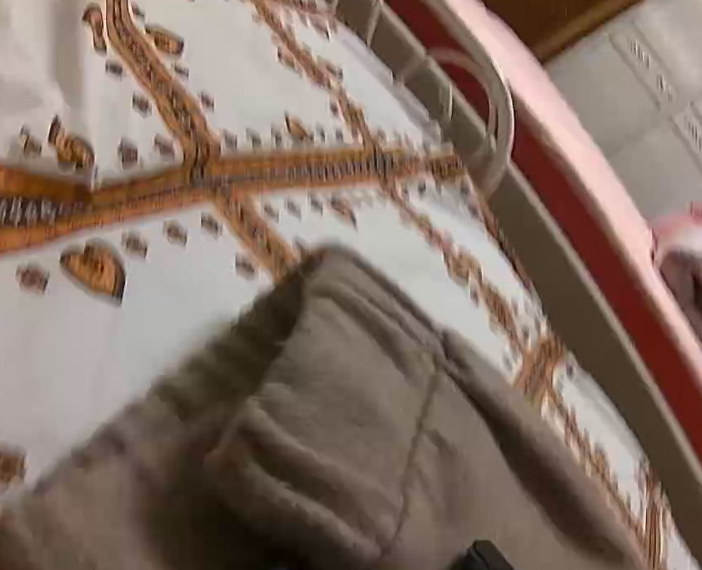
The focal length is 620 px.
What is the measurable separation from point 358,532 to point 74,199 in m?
0.174

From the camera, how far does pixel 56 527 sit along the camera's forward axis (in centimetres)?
12.1

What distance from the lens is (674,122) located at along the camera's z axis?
10.587ft

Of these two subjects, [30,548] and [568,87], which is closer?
[30,548]

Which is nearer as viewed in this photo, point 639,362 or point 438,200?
point 438,200

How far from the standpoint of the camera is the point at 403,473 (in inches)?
6.15

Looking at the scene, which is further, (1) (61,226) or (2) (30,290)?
(1) (61,226)

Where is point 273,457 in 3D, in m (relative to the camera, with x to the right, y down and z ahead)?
(-0.019, 0.040, 0.141)

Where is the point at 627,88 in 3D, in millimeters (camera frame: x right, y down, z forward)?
(1586, -1232, 3306)

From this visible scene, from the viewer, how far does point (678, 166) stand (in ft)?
10.728

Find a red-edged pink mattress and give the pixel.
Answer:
(639, 242)

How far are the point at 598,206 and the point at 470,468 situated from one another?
3.466 feet

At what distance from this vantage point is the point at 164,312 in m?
0.225

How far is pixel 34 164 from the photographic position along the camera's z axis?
0.193 metres

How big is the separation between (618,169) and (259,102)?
137.57 inches

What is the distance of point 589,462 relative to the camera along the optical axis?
0.463 metres

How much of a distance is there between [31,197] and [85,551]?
0.137 metres

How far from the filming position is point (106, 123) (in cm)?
25.2

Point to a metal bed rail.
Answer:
(472, 84)
